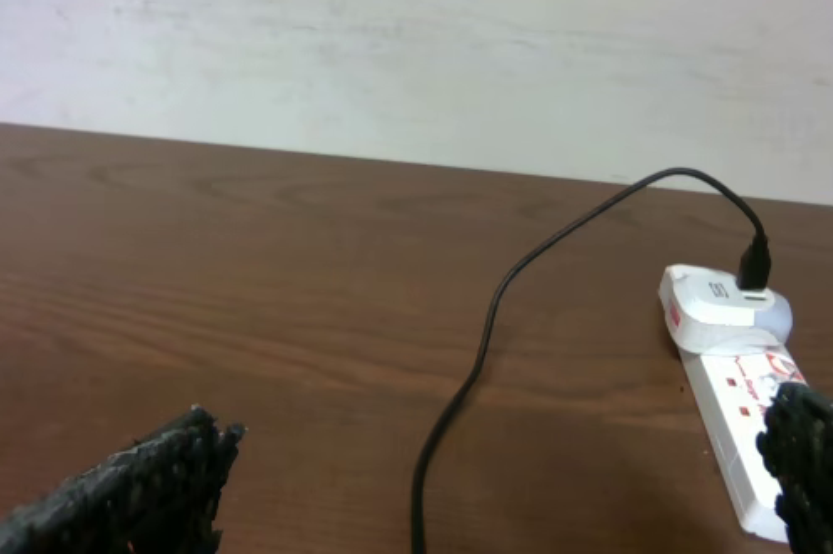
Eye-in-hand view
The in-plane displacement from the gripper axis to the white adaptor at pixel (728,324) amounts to 14.8 cm right and 10.3 cm down.
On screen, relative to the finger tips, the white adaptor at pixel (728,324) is higher.
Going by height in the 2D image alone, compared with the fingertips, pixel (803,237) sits higher.
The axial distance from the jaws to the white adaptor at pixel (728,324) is 20.3 cm.
